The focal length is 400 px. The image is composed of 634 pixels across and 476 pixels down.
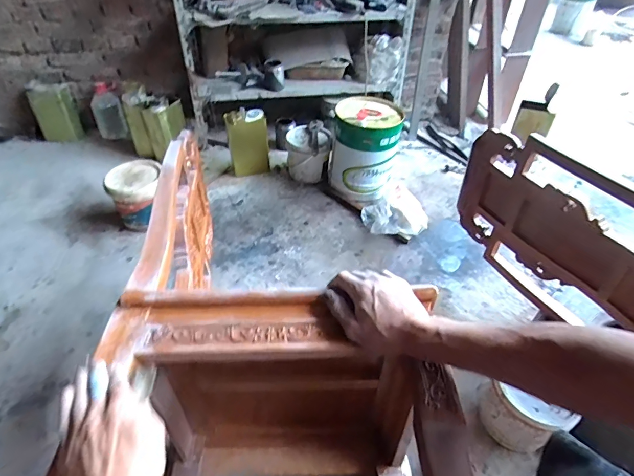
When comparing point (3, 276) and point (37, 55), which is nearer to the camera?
point (3, 276)

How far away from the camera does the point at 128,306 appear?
1.729 ft

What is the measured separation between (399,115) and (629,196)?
0.88 meters

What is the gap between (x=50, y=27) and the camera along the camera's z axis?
1.70 m

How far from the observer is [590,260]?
3.095ft

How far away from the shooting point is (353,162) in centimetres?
155.6

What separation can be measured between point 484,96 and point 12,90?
7.352 feet

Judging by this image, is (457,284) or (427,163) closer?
(457,284)

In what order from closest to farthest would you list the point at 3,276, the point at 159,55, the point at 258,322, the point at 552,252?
1. the point at 258,322
2. the point at 552,252
3. the point at 3,276
4. the point at 159,55

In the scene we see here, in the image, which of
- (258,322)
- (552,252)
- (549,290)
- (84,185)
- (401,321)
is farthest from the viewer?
(84,185)

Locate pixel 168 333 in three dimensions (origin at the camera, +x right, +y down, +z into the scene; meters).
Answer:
(-0.183, 0.118, 0.498)

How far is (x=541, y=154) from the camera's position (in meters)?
0.97

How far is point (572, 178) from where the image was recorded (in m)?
0.91

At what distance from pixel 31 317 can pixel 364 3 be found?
1.63 meters

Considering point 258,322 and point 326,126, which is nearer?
point 258,322

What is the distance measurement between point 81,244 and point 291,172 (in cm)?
83.4

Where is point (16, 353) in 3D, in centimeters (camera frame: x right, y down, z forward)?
(-82.2, 31.7, 110.7)

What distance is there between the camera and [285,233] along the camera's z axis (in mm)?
1491

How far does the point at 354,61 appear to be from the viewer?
5.861ft

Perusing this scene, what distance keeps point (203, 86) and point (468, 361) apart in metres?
1.68

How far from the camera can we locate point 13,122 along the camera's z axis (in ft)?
6.22

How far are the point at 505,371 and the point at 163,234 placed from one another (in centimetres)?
50.7

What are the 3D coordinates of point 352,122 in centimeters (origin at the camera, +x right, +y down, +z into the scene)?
(12.6, -41.3, 145.0)
